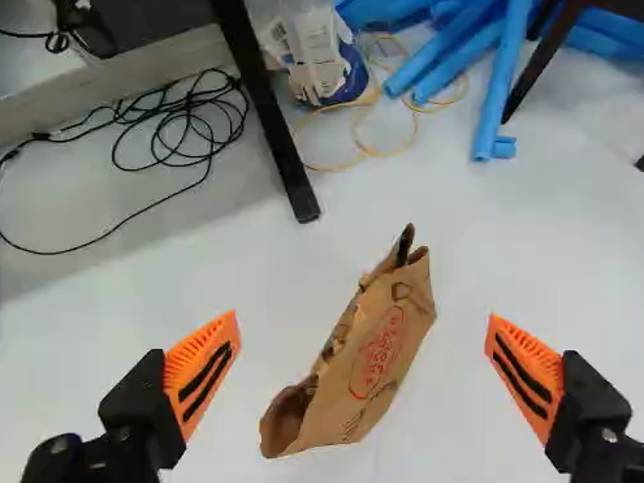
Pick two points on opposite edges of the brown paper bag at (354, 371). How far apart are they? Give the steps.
Physical size ≈ 33.4 cm
Edge pixels: (295, 452), (429, 269)
Apparent size = √((429 - 295)² + (452 - 269)²) = 227 px
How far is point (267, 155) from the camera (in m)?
0.909
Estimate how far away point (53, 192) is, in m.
0.874
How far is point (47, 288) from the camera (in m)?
0.789
